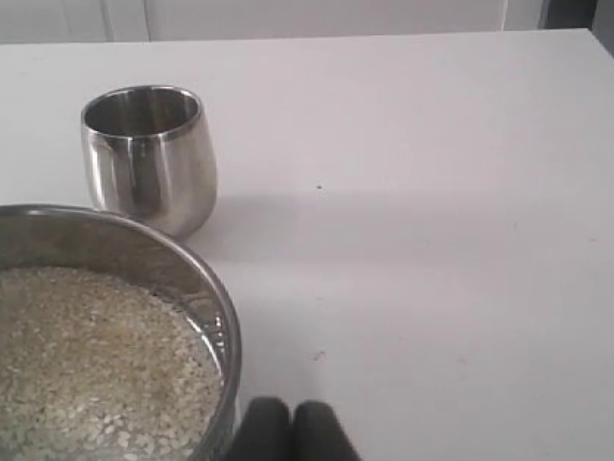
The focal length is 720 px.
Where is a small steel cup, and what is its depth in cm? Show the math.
Position in the image: (147, 142)
Edge pixels: (87, 172), (212, 153)
Apparent size = √((212 - 87)² + (172 - 153)²) = 126 px
Physical size ≈ 7.1 cm
Distance = focal length × physical size / apparent size = 720 × 7.1 / 126 = 40.6 cm
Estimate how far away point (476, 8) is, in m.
1.105
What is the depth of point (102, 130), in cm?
42.7
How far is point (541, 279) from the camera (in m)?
0.399
